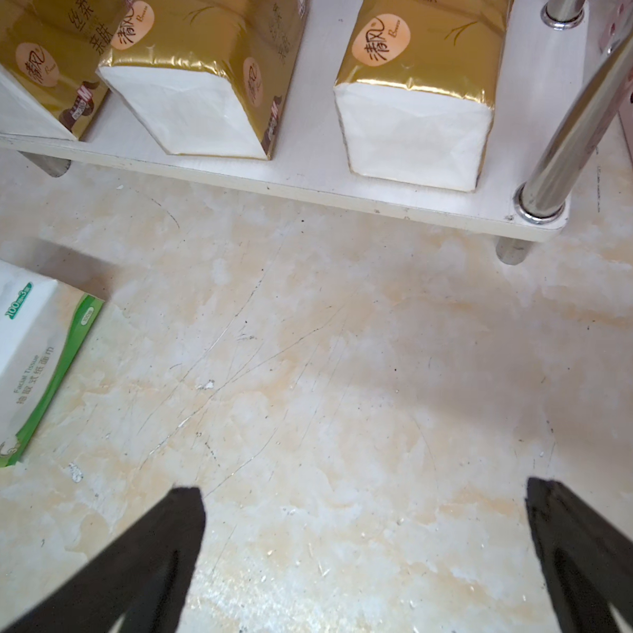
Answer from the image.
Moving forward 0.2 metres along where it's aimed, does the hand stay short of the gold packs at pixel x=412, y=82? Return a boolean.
False
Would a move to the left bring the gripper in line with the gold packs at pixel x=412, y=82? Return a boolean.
False
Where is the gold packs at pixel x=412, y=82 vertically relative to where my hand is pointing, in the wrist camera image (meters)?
Nudge it 0.105 metres up.
